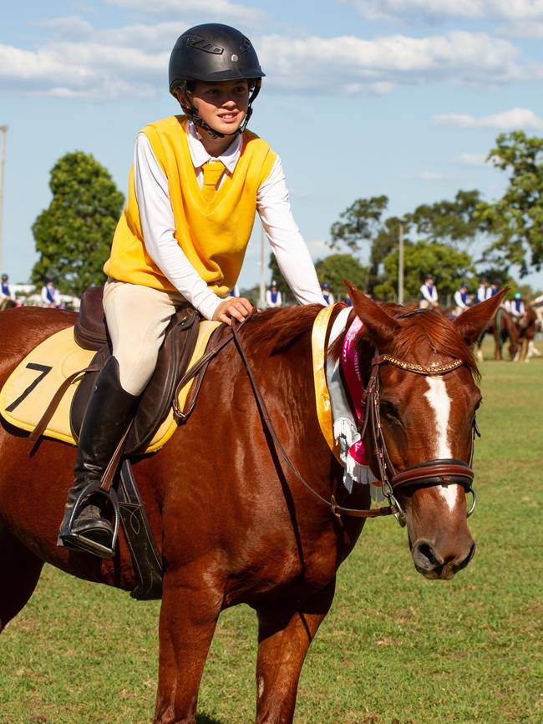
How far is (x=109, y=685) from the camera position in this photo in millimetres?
5680

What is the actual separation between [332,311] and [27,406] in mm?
1550

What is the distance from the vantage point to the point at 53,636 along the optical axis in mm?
6574

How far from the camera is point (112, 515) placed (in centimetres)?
421

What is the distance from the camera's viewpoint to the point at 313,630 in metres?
4.16

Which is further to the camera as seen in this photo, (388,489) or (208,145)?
(208,145)

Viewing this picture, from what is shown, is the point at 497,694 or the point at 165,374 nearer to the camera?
the point at 165,374

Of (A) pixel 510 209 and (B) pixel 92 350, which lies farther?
(A) pixel 510 209

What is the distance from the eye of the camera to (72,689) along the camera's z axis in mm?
5645

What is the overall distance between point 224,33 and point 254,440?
1.77 metres

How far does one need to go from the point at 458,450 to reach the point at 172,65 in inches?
85.5

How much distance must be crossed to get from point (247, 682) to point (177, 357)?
2.44m

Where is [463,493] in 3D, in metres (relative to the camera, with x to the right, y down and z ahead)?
(0.64, 0.44, 3.35)

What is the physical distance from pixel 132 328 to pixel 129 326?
2cm

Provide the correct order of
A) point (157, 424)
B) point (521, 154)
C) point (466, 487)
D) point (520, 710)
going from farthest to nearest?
1. point (521, 154)
2. point (520, 710)
3. point (157, 424)
4. point (466, 487)

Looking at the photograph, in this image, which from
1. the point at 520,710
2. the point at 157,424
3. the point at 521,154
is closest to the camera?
the point at 157,424

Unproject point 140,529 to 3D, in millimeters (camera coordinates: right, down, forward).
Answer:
(-532, 684, 4078)

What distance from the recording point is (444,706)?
5398 mm

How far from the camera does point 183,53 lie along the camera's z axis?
433cm

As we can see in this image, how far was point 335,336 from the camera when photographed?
393cm

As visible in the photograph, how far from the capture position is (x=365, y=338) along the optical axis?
366 centimetres

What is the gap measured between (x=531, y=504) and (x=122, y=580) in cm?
728

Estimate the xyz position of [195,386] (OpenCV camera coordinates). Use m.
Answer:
(-0.32, 0.10, 4.13)
